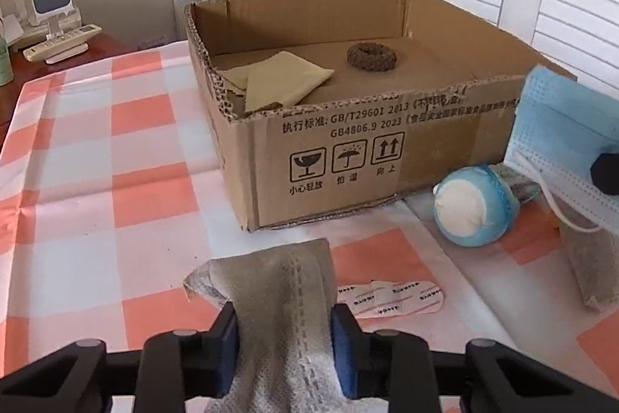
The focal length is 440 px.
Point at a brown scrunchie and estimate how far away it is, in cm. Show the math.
Position in the image: (373, 56)
Endpoints: (346, 57), (397, 57)
Size in pixels = 397 - 346 = 51 px
Physical size ≈ 4.7 cm
Depth = focal length * physical size / size in pixels = 440 * 4.7 / 51 = 40.5 cm
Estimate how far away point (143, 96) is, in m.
0.388
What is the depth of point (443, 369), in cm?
9.1
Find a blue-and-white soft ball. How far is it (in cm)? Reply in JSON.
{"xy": [471, 207], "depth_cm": 22.6}
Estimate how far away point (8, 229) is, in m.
0.256
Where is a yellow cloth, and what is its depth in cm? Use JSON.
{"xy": [281, 79], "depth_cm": 35.4}
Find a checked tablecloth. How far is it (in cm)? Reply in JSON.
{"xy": [103, 177], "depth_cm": 29.8}
